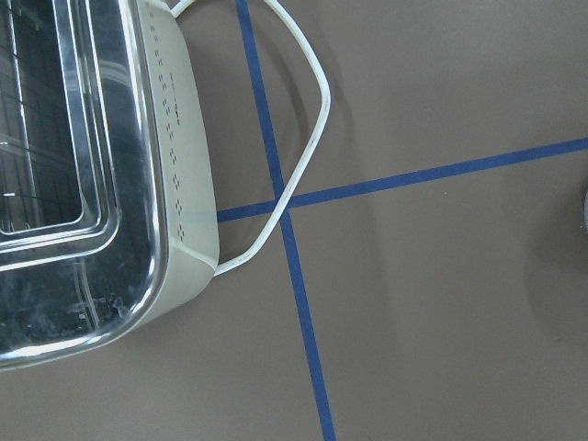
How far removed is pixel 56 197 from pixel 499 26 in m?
0.383

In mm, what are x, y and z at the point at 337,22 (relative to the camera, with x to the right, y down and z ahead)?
(39, -178, 379)

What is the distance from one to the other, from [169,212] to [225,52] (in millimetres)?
231

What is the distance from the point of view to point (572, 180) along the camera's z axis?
1.225 feet

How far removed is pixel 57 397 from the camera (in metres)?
0.360

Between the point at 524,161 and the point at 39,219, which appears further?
the point at 524,161

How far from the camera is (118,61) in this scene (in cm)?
18.8

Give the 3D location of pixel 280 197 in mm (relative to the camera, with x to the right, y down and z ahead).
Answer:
(-11, -22, 366)

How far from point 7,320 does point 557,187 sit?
1.338 ft

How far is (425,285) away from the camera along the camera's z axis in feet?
1.207

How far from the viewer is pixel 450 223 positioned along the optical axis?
371 millimetres

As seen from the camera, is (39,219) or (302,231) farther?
(302,231)

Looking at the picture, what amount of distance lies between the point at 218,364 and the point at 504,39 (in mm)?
381

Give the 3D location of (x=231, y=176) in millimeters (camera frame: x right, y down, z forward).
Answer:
(-54, -40, 372)

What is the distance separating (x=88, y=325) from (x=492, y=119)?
353 millimetres

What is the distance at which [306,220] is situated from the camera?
1.214 feet

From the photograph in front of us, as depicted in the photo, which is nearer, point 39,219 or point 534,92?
point 39,219

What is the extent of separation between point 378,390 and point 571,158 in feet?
0.865

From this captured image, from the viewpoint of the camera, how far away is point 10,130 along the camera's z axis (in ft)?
0.697

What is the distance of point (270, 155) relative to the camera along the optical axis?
373 millimetres

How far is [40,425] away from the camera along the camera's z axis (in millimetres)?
358
